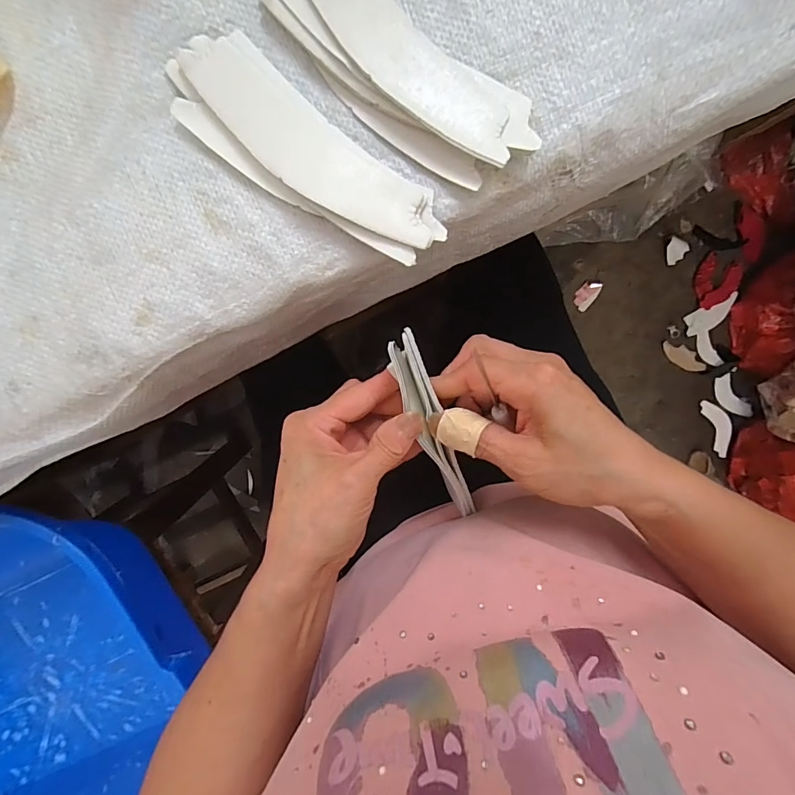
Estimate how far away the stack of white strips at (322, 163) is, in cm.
22.6
